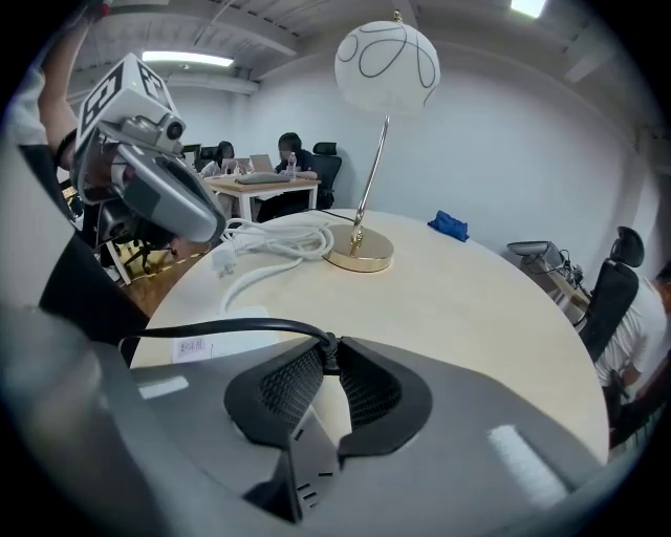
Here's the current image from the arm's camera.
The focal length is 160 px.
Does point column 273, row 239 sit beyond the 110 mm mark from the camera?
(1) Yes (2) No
1
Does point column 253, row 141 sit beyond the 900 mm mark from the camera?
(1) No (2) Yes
2
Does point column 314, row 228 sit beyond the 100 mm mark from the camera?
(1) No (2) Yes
2
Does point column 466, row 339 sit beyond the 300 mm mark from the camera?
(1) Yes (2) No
2
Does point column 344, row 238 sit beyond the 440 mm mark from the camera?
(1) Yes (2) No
2
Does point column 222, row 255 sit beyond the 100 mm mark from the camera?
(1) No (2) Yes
2
